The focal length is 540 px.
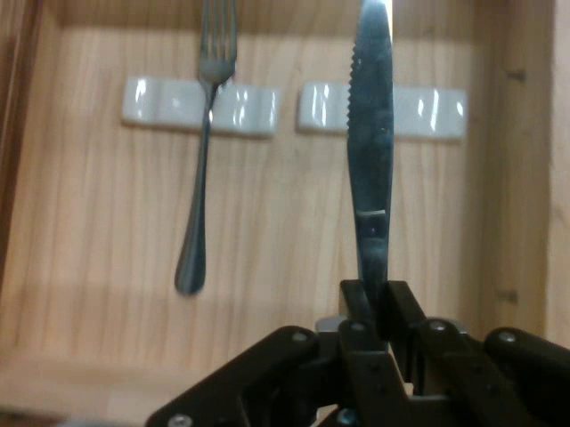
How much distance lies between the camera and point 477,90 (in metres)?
0.384

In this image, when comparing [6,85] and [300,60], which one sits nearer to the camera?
[6,85]

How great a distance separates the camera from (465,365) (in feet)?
0.370

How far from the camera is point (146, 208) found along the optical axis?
39.5 centimetres

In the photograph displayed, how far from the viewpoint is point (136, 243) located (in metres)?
0.392

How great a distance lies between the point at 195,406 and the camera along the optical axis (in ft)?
0.343

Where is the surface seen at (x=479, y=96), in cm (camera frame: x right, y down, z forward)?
(13.7, -8.2, 38.3)

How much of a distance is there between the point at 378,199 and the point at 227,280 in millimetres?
219

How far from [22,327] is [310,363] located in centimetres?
33.0

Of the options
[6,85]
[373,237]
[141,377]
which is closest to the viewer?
[373,237]

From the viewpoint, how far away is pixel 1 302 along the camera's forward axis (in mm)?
391

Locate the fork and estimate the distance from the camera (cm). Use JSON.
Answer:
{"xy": [204, 169], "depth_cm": 39.4}

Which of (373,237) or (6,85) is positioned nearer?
(373,237)

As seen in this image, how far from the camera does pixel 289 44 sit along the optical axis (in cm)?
40.2

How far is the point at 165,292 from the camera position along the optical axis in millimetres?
385

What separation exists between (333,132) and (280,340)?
0.273 meters

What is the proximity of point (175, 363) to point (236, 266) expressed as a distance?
7.9 cm

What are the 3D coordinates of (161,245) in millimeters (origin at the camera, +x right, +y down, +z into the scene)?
(-90, 24, 390)
